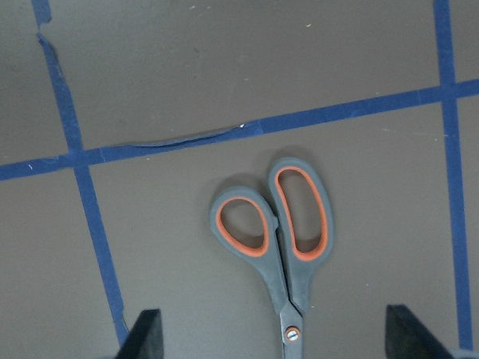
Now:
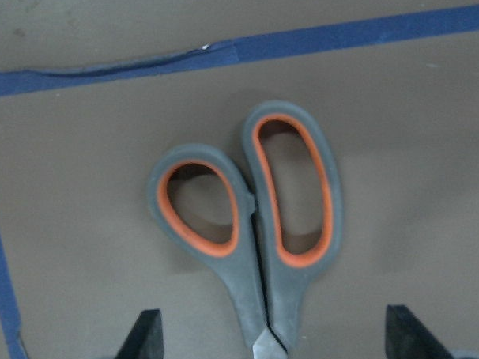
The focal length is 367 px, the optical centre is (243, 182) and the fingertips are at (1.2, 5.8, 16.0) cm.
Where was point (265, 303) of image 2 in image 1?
[286, 285]
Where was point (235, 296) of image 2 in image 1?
[267, 281]
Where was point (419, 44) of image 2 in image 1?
[376, 117]
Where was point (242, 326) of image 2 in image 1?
[272, 300]
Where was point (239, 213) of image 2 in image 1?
[268, 229]
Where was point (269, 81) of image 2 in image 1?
[283, 145]
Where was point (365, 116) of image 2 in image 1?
[345, 164]
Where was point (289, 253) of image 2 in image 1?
[301, 252]
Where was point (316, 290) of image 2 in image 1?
[319, 274]
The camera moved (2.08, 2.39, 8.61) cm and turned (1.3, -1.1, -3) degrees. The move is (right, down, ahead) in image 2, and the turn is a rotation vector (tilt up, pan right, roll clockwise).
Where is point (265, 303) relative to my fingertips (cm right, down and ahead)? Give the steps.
Match in image 1: (286, 285)
Lens distortion: small
With the camera's turn undone = (286, 285) rotated by (-1.3, 1.1, 3) degrees = (288, 297)
Parallax in x = 288 - 265 = 23 px
Pixels from centre = 288 - 243 = 45 px
Depth = (focal length * move right - pixels from centre * move ahead) / parallax = (367 * 2.08 - 45 * 8.61) / 23 = (763.36 - 387.45) / 23 = 375.91 / 23 = 16.3 cm
Right of the camera = (x - centre x) * depth / focal length = (265 - 243) * 16.3 / 367 = 1.0 cm
Down from the camera = (y - centre y) * depth / focal length = (303 - 182) * 16.3 / 367 = 5.4 cm
From the fingertips = (right, down, depth) - fingertips = (1.0, 5.4, 16.3) - (1.2, 5.8, 16.0) = (-0.2, -0.4, 0.3) cm
If I closed now, would that point be between the fingertips? yes
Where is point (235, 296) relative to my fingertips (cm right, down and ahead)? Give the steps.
Match in image 1: (267, 281)
Lens distortion: small
With the camera's turn undone = (267, 281) rotated by (-1.3, 1.1, 3) degrees = (269, 291)
Parallax in x = 269 - 235 = 34 px
Pixels from centre = 269 - 243 = 26 px
Depth = (focal length * move right - pixels from centre * move ahead) / parallax = (367 * 2.08 - 26 * 8.61) / 34 = (763.36 - 223.86) / 34 = 539.5 / 34 = 15.9 cm
Right of the camera = (x - centre x) * depth / focal length = (235 - 243) * 15.9 / 367 = -0.3 cm
Down from the camera = (y - centre y) * depth / focal length = (296 - 182) * 15.9 / 367 = 4.9 cm
From the fingertips = (right, down, depth) - fingertips = (-0.3, 4.9, 15.9) - (1.2, 5.8, 16.0) = (-1.5, -0.9, -0.1) cm
If I closed now, would that point be between the fingertips? yes
